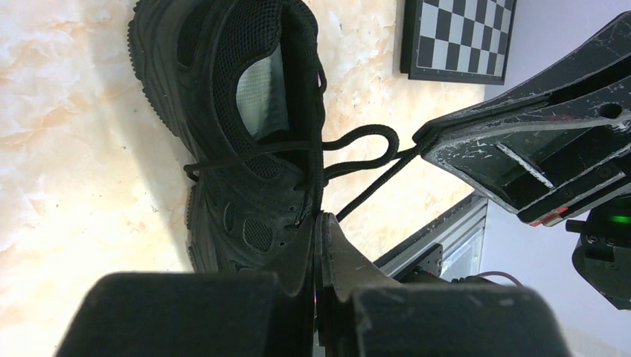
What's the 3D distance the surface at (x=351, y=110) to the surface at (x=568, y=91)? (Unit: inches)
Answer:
about 8.9 in
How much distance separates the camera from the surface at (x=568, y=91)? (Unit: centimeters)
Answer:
about 15.1 cm
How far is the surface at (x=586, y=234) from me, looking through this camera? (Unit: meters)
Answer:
about 0.238 m
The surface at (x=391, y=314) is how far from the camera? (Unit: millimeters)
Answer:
about 31 mm
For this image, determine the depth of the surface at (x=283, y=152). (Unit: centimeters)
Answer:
about 18.7 cm
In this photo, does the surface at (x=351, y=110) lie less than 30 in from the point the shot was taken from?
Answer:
yes
